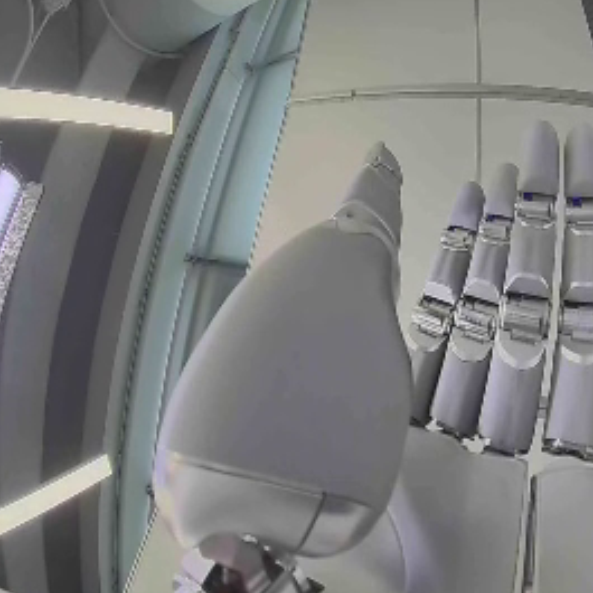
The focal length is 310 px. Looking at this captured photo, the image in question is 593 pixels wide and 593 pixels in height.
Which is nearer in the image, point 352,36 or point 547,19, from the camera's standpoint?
point 547,19

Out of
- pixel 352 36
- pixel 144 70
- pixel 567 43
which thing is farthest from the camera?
pixel 144 70

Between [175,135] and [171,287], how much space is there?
2.669 ft

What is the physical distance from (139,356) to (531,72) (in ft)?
7.950

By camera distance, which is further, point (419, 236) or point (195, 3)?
point (195, 3)

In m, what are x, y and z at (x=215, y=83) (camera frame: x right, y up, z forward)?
(-0.641, 1.206, 2.003)

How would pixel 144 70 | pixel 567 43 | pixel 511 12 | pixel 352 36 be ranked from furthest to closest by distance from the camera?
pixel 144 70
pixel 352 36
pixel 511 12
pixel 567 43

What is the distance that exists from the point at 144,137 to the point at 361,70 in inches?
58.43

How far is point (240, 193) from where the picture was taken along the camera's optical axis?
2.032 meters

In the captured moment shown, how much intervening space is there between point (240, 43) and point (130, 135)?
988mm

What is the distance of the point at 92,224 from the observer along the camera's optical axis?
174.4cm

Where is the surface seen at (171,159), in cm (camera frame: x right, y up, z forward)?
(-80.7, 65.0, 178.3)

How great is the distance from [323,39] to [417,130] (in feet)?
2.310

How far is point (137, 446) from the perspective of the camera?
78.90 inches

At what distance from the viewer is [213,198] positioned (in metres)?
2.173

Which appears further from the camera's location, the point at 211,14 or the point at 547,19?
the point at 211,14

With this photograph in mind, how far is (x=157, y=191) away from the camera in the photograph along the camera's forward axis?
1.753m

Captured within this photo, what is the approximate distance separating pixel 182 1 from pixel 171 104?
1.933ft

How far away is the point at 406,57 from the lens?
101.8 centimetres

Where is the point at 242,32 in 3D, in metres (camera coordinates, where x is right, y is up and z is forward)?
(-0.496, 1.597, 2.015)

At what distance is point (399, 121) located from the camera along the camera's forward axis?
1027mm

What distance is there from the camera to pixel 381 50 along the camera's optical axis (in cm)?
108.9

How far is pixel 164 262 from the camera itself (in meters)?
2.007
